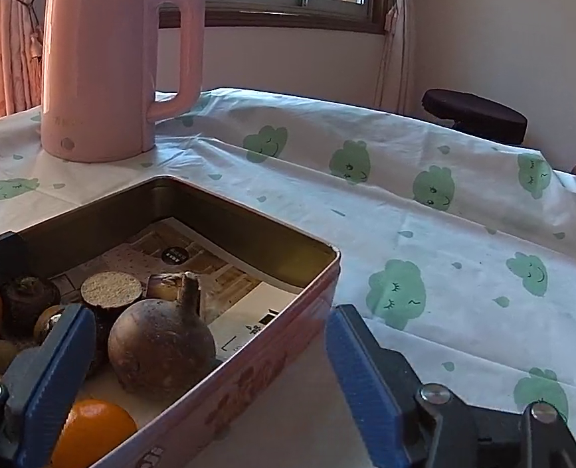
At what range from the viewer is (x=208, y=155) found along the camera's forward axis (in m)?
0.423

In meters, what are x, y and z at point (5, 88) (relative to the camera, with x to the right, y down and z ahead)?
(-0.657, -0.343, 0.749)

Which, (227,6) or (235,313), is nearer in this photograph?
(235,313)

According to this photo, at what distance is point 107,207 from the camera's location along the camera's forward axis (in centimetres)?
25.1

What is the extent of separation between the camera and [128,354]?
6.19 inches

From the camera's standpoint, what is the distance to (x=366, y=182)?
16.42 inches

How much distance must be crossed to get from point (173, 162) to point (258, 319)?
0.238 m

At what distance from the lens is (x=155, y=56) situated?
0.396m

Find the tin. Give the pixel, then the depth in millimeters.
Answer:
(257,224), 258 millimeters

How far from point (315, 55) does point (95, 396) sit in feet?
6.079

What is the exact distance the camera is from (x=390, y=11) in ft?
6.704

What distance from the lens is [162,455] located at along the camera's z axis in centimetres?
13.1

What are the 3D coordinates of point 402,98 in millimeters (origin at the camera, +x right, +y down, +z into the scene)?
(705, -776, 2262)

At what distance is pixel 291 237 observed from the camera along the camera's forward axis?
0.805 ft

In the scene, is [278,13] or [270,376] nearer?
[270,376]

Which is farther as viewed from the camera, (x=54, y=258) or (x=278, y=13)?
(x=278, y=13)

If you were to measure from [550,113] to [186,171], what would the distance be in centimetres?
237.8

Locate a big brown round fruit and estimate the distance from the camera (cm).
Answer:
[160,346], 15.8 cm

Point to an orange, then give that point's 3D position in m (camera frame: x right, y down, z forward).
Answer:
(93, 437), at (-0.067, 0.076, 0.123)

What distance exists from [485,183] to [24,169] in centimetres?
48.5
